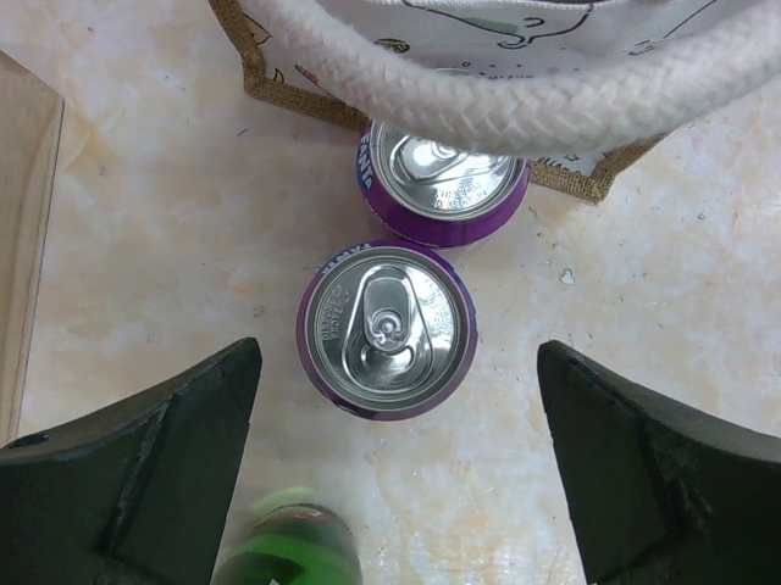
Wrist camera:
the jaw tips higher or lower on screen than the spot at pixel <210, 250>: Lower.
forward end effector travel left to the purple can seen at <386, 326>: 1.2 centimeters.
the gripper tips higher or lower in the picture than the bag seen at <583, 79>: Lower.
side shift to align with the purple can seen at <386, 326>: 0.5 centimeters left.
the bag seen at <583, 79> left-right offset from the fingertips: 2.2 centimeters right.
